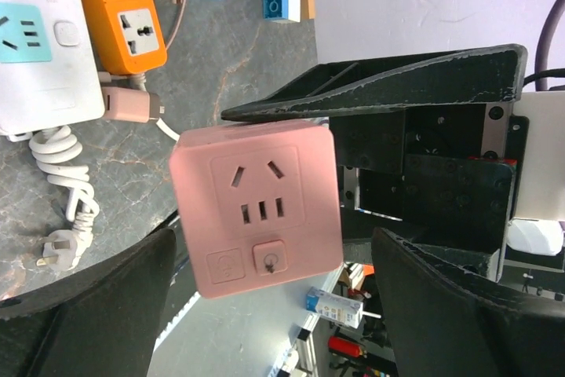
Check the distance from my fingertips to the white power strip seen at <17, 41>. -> about 20.8 cm
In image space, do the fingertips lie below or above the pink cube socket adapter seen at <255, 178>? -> below
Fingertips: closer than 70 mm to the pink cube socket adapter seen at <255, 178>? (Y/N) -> Y
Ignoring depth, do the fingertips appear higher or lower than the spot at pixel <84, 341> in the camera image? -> higher
